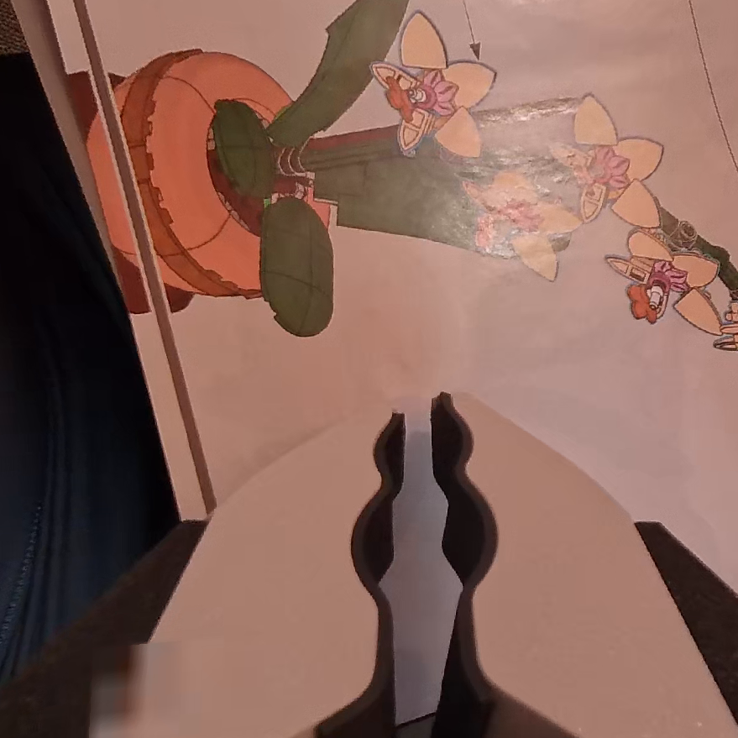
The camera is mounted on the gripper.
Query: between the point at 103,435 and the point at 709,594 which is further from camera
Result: The point at 103,435.
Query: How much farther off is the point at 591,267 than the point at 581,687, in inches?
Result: 3.9 inches farther.
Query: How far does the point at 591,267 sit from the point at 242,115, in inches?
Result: roughly 3.5 inches
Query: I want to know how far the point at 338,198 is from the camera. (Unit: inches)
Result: Approximately 6.4 inches.
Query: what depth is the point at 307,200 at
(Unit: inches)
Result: 6.4 inches, roughly.
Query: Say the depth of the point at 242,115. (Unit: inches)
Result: 6.6 inches, roughly.
